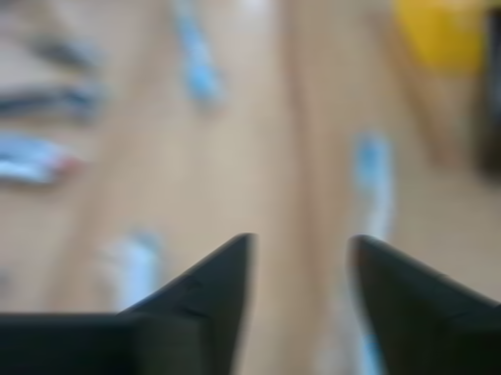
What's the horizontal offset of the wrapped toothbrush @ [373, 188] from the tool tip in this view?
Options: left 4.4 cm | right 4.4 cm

right 4.4 cm

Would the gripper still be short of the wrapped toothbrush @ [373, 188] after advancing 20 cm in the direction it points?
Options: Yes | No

No

